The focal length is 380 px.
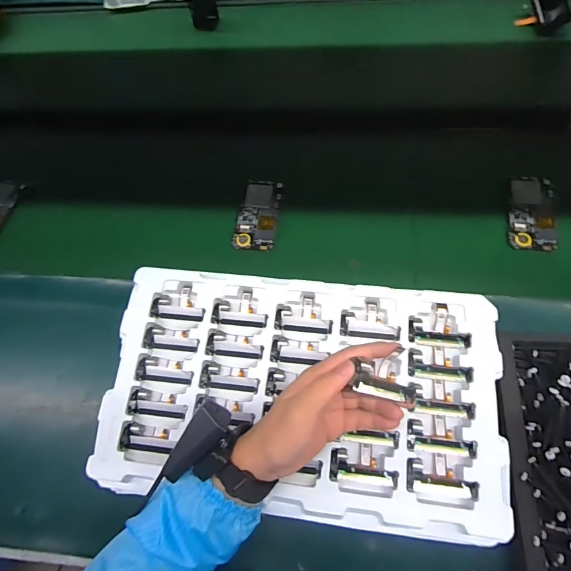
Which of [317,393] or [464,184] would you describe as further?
[464,184]

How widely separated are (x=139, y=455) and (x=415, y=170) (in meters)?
0.563

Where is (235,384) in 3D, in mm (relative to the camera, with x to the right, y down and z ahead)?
(-57, 114, 434)

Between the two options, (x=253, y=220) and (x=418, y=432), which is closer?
(x=418, y=432)

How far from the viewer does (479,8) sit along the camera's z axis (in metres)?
0.737

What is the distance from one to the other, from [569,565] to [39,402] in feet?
2.133

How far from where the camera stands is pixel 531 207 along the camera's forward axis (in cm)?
56.1

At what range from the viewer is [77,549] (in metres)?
0.457

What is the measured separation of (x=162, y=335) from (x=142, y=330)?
0.024 m

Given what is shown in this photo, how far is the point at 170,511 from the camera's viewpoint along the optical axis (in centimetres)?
33.7

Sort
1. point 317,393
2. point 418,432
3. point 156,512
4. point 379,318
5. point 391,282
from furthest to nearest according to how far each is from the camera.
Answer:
point 391,282, point 379,318, point 418,432, point 156,512, point 317,393

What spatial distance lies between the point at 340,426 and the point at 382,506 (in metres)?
0.088

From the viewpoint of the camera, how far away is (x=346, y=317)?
1.465ft

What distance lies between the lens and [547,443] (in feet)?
1.330

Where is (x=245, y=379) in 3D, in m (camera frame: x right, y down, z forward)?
(-0.046, 0.107, 0.433)

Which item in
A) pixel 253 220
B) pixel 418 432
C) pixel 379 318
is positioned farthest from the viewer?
pixel 253 220

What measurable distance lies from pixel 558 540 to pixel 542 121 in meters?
0.594

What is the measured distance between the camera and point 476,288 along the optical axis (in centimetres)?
53.3

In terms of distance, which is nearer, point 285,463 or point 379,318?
point 285,463

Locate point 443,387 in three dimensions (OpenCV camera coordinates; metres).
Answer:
(0.175, 0.113, 0.420)

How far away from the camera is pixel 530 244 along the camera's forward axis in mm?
540

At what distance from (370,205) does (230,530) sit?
0.472 m

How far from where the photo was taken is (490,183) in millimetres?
585
